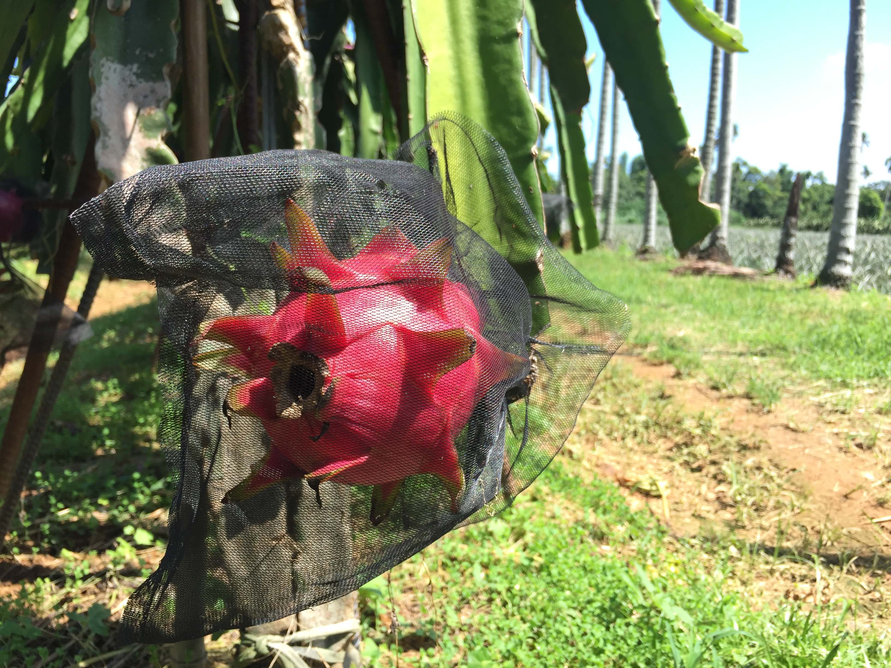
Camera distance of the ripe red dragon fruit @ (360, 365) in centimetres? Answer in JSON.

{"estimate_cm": 31.1}

